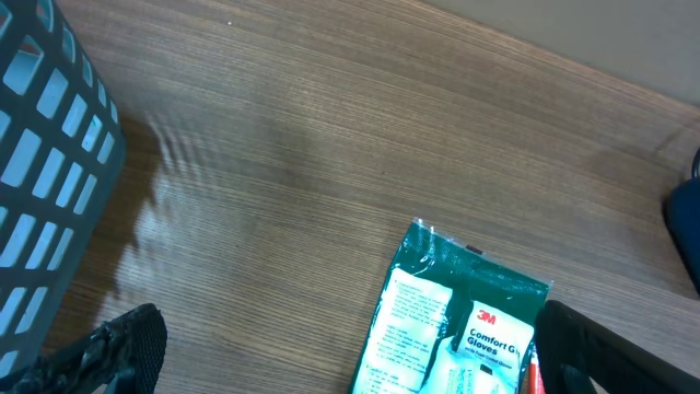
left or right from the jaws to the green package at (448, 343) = right
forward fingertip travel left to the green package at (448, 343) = 13.1 centimeters
